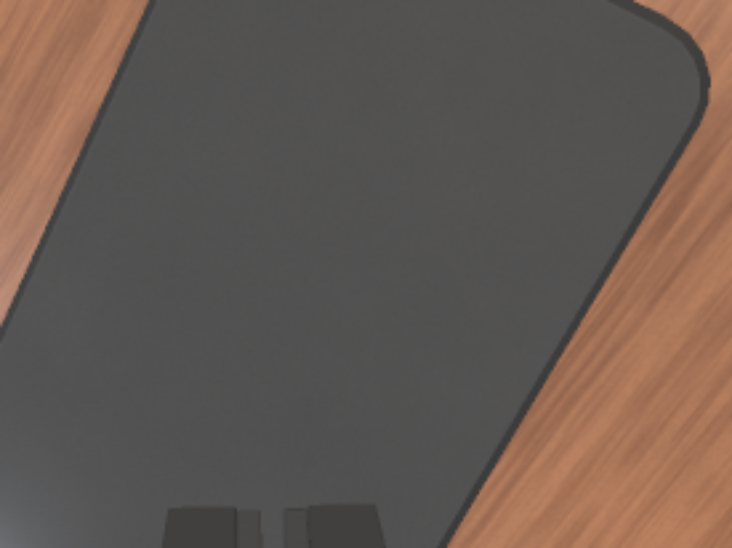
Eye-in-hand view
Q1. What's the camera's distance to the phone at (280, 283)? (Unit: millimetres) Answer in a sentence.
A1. In this image, the depth of the phone at (280, 283) is roughly 180 millimetres.

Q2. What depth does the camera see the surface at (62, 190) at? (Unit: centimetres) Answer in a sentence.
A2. Looking through the camera, the surface at (62, 190) is about 18.2 centimetres away.

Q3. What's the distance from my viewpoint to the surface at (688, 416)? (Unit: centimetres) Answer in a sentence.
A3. The surface at (688, 416) has a depth from the camera of 18.7 centimetres.

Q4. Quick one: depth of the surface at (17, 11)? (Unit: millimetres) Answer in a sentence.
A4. In camera coordinates, the surface at (17, 11) has a depth of 181 millimetres.

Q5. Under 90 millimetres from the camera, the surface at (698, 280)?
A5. nope

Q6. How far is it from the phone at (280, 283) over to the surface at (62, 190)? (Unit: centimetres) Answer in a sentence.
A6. The phone at (280, 283) and the surface at (62, 190) sit about 3.6 centimetres from each other.

